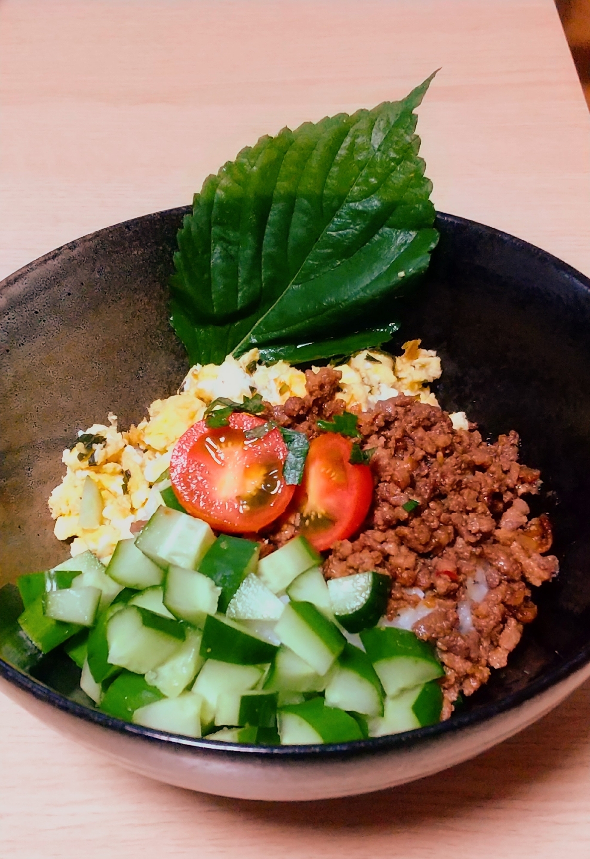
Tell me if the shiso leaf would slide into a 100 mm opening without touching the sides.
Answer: yes
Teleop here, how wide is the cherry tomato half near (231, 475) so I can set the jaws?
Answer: ~29 mm
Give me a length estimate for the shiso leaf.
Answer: ~92 mm
